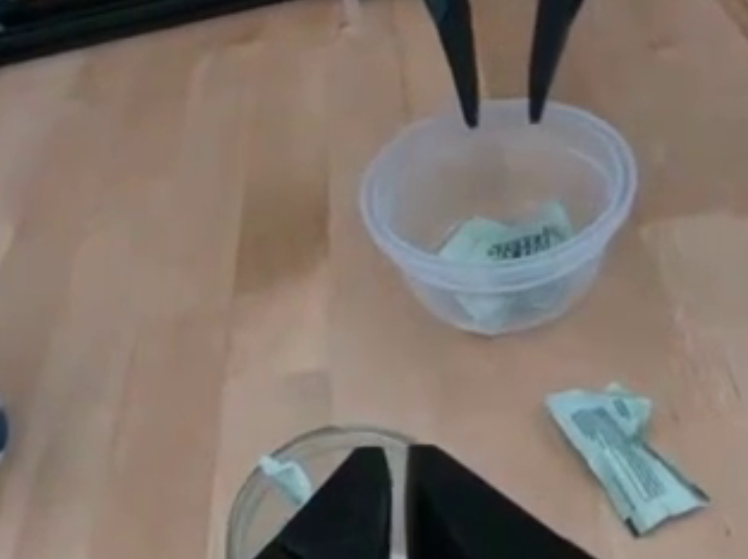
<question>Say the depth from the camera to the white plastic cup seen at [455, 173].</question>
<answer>34.4 cm</answer>
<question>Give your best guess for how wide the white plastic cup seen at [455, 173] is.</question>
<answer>10.3 cm</answer>
